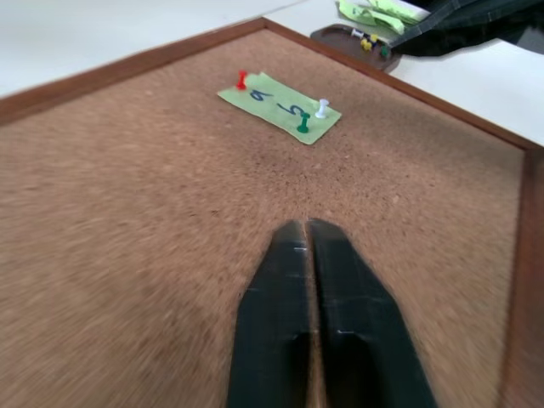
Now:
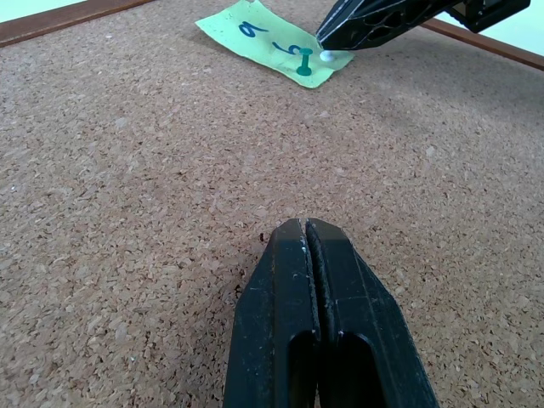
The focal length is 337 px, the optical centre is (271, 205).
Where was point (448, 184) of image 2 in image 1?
[406, 226]
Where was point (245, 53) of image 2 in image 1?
[256, 113]
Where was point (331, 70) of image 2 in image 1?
[323, 128]
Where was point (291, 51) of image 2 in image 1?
[292, 110]
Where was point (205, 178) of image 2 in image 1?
[232, 216]
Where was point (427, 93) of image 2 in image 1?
[396, 150]
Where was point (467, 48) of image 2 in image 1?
[430, 111]
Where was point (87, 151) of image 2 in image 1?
[145, 192]
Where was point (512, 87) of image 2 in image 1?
[461, 146]
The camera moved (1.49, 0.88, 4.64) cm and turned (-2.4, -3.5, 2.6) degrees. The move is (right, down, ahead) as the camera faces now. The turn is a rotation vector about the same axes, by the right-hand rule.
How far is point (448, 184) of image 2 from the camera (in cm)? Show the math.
Same point in image 1: (406, 226)
Lens distortion: small
Without the rotation = (406, 226) rotated by (2.4, 3.5, -2.6) degrees = (431, 205)
Shift in y = 205 - 184 = 21 px
Pixels from centre = 205 - 205 = 0 px
Depth = (focal length · move down - pixels from centre · move ahead) / shift = (337 · 0.88 - 0 · 4.64) / 21 = (296.56 - 0) / 21 = 296.56 / 21 = 14.1 cm
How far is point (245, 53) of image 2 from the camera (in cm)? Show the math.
Same point in image 1: (256, 113)
Lens distortion: small
Without the rotation = (256, 113) rotated by (2.4, 3.5, -2.6) degrees = (272, 98)
Shift in y = 98 - 53 = 45 px
Pixels from centre = 98 - 205 = -107 px
Depth = (focal length · move down - pixels from centre · move ahead) / shift = (337 · 0.88 - (-107) · 4.64) / 45 = (296.56 - (-496.48)) / 45 = 793.04 / 45 = 17.6 cm
